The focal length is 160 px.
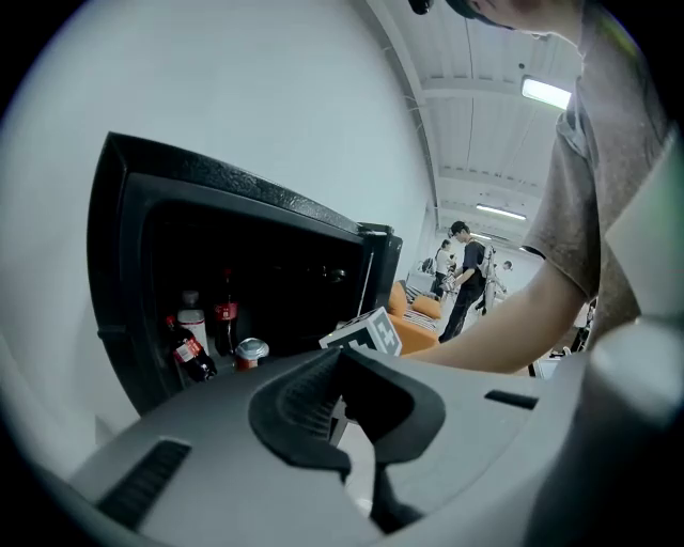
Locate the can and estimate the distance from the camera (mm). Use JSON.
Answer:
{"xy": [251, 353], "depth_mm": 247}

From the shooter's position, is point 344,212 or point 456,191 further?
point 456,191

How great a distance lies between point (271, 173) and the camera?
19.81 inches

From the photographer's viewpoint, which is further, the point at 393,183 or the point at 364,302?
the point at 393,183

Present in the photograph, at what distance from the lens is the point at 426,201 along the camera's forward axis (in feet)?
9.738

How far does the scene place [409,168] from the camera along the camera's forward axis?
66.20 inches

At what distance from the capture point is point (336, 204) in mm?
843

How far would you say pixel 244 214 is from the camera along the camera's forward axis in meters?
0.110

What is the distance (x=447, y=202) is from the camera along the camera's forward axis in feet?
12.484

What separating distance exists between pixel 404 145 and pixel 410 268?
227.0 cm

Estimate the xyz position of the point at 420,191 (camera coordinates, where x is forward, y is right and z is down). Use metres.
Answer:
(2.330, 1.286, -1.319)

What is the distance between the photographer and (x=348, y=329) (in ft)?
0.575

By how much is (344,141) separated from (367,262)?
2.651ft

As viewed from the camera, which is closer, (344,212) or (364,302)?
(364,302)

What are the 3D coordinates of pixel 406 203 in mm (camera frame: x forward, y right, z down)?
(1853, 810, -862)

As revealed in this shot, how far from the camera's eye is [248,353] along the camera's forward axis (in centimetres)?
24.4

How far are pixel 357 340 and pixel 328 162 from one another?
821 mm

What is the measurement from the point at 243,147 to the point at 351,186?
0.644 m
